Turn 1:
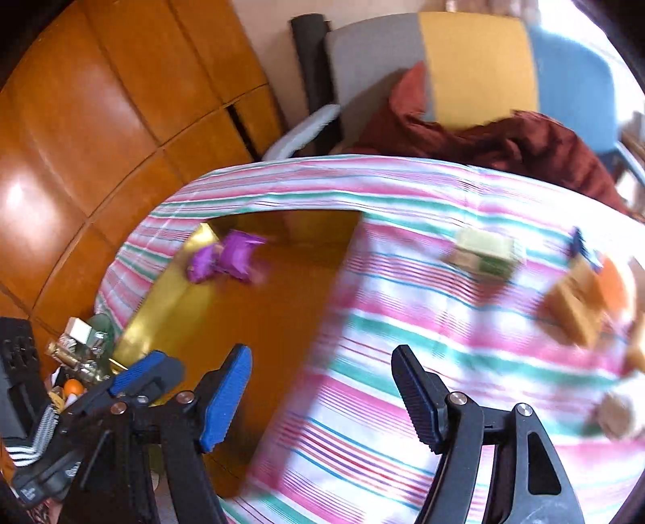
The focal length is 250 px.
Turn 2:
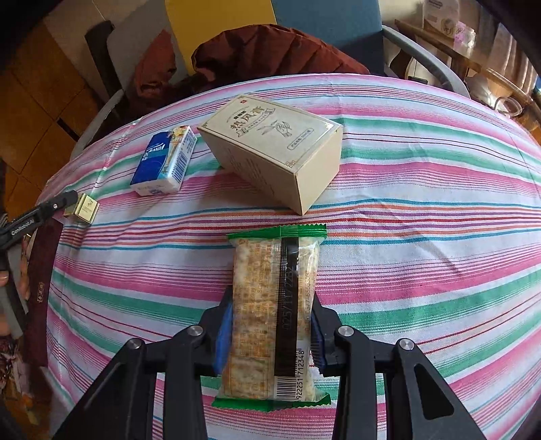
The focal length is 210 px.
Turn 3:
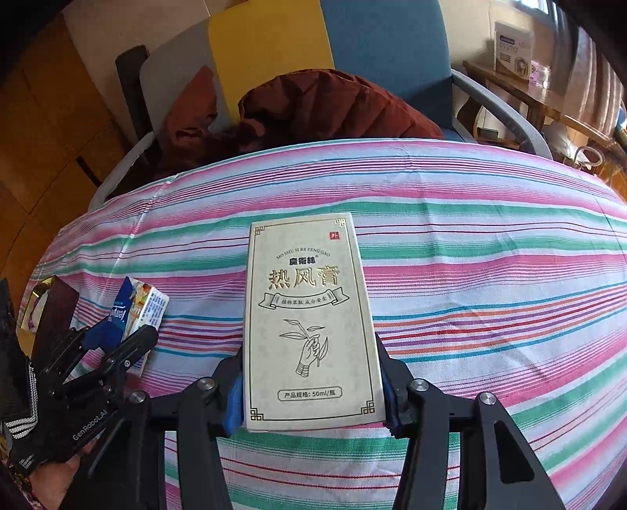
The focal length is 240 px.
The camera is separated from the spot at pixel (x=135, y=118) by 70cm.
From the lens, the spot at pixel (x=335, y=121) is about 35cm away.
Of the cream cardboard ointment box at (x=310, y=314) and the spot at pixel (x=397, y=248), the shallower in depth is the cream cardboard ointment box at (x=310, y=314).
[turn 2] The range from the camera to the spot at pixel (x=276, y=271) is 11cm.
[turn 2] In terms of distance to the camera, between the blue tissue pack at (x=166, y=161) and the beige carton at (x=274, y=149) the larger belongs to the blue tissue pack.
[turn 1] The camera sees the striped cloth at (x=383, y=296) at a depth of 23cm.
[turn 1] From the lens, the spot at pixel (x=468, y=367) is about 16cm away.
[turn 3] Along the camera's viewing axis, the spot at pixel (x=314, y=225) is 11cm out.
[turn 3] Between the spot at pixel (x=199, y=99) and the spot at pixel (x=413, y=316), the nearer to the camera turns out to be the spot at pixel (x=413, y=316).
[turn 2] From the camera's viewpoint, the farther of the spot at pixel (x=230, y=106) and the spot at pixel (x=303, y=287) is the spot at pixel (x=230, y=106).
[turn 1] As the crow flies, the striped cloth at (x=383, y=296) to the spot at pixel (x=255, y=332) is 14cm.
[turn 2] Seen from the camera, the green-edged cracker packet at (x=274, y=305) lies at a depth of 10cm.
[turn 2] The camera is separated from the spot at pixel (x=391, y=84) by 19cm.
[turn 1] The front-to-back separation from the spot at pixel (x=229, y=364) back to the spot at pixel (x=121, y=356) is 15cm.
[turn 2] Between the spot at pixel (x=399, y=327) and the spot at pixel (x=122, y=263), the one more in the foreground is the spot at pixel (x=399, y=327).
